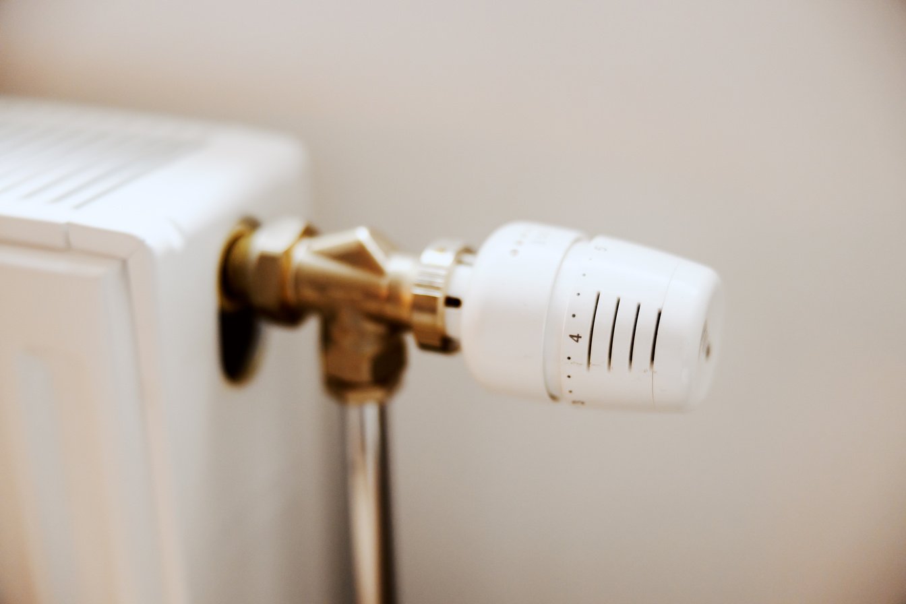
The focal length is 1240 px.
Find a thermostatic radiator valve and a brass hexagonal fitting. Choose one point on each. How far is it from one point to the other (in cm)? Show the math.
Thermostatic radiator valve: at (494, 310), depth ≈ 34.5 cm
Brass hexagonal fitting: at (265, 268), depth ≈ 37.6 cm
Difference in the image plane ≈ 6.9 cm
Depth difference = 37.6 - 34.5 = 3.1 cm
Straight-line distance = √(difference in the image plane² + depth difference²) = √(6.9² + 3.1²) = 7.6 cm
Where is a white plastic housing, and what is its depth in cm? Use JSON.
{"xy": [589, 321], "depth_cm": 33.8}
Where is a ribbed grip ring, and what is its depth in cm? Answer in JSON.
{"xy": [434, 293], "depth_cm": 36.3}
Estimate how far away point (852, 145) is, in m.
0.38
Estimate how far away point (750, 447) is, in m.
0.42
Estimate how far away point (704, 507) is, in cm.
43.5
